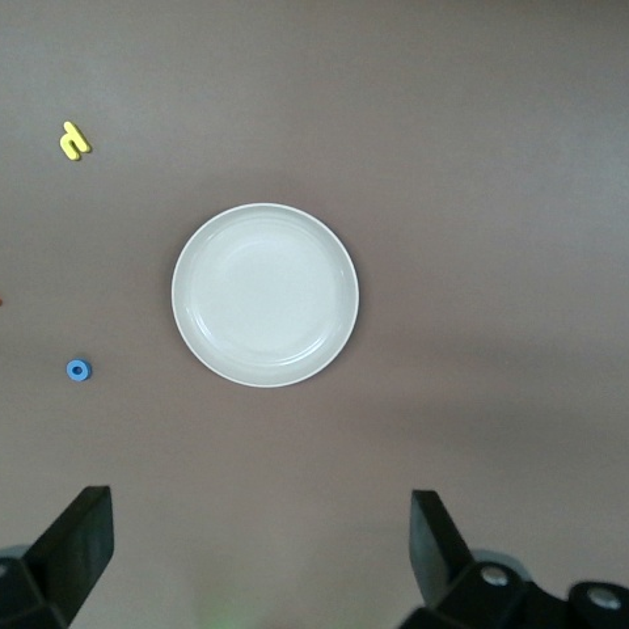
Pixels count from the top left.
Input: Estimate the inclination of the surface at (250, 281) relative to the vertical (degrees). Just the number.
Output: 89
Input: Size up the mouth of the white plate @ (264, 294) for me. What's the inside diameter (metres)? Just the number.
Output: 0.186
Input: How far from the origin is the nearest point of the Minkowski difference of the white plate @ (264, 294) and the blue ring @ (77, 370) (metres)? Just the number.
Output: 0.120
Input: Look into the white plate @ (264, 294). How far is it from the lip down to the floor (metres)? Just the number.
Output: 0.017
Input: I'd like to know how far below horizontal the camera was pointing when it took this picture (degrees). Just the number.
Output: 78
